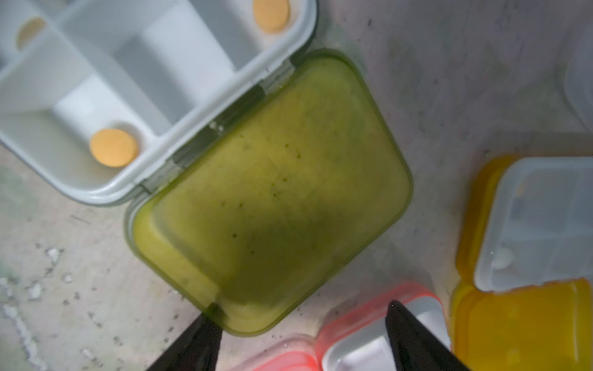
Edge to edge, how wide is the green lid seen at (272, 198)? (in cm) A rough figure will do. 8 cm
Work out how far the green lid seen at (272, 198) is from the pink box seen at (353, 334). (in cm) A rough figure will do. 7 cm
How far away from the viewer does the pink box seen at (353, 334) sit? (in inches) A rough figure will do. 4 in
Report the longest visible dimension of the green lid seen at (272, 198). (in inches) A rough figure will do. 4 in
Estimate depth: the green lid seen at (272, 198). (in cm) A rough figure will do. 9 cm
